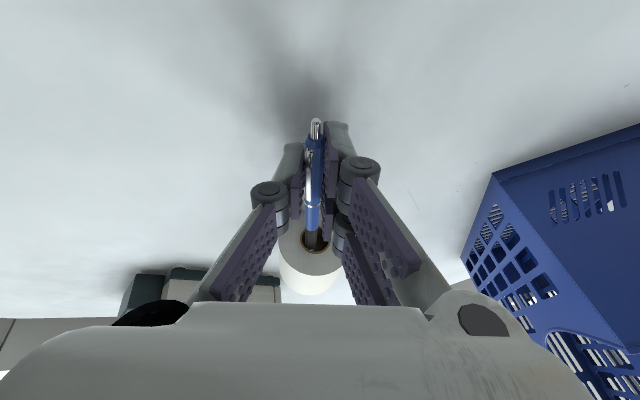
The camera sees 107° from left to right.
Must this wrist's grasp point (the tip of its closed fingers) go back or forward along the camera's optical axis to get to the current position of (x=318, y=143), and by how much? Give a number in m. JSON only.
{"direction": "back", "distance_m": 0.020}

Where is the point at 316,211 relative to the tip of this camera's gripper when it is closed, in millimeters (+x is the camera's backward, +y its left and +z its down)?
(-25, -1, 23)

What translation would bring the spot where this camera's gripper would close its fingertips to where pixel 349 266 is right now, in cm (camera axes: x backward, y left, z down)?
(3.4, -1.5, 4.2)

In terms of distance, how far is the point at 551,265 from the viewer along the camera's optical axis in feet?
0.614

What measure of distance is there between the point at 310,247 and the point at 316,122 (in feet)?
0.390

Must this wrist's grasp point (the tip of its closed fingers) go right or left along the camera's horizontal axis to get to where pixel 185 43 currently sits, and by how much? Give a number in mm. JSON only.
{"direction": "left", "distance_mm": 53}

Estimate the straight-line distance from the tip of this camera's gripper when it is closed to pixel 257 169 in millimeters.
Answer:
57

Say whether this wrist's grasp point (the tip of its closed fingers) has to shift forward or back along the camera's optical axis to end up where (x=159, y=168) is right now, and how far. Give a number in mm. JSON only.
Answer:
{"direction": "forward", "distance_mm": 23}

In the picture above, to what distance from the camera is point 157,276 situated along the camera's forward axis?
269 mm

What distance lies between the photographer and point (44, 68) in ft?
0.328

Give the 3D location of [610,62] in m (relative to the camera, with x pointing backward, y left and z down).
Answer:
(-0.146, -0.177, -0.084)

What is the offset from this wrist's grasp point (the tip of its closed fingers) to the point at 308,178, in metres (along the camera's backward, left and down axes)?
(0.005, 0.003, 0.004)

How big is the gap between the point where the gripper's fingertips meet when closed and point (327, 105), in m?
0.040

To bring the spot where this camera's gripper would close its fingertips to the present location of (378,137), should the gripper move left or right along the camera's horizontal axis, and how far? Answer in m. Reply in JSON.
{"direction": "right", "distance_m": 0.043}

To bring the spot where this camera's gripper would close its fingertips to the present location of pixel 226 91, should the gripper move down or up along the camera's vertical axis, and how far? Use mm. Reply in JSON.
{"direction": "up", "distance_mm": 39}

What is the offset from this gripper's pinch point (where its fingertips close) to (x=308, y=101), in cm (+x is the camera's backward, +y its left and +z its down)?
(-0.3, 0.3, -3.9)

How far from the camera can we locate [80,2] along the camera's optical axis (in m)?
0.086

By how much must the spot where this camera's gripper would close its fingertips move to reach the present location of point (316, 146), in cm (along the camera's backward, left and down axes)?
(2.0, -0.2, -0.9)
